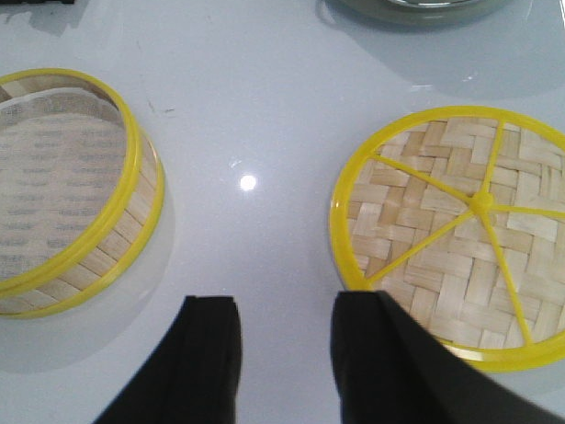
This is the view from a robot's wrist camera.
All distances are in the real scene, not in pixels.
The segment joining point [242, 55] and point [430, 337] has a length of 451 millimetres.
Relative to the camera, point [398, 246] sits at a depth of 344 millimetres.
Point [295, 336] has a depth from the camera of 354 millimetres.
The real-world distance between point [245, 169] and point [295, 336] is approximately 160 millimetres.
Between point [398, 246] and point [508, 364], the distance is 106 millimetres.
